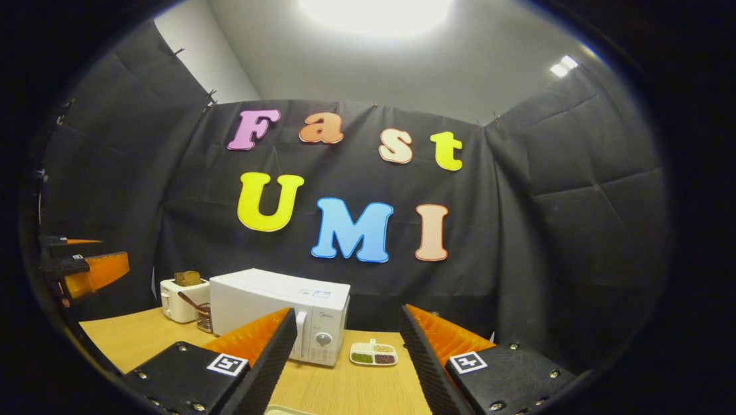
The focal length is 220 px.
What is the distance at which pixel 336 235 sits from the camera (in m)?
0.914

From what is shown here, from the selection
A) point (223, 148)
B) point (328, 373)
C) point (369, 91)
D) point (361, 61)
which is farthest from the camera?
point (369, 91)

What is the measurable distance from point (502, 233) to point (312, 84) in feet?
8.404

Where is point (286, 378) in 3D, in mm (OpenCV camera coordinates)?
(-190, 480, 329)

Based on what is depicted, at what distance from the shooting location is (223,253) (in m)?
0.826

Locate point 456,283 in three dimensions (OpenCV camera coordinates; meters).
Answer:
(0.425, 0.390, 0.871)

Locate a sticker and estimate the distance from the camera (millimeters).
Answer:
(321, 293), 556 millimeters

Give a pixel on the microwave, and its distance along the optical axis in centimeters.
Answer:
(266, 303), 44.6 centimeters

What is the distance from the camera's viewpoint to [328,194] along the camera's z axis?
96.3cm

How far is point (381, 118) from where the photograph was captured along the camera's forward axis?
1.143 meters

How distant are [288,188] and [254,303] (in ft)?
2.111

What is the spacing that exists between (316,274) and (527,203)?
1041 mm

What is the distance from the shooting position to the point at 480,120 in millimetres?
1285

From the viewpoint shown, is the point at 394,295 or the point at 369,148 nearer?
the point at 394,295

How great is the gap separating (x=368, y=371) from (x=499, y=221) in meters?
0.950

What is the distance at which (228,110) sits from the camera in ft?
3.470

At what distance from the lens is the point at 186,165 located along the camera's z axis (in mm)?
884

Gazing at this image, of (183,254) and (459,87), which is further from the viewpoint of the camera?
(459,87)

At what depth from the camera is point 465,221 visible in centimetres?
96.7
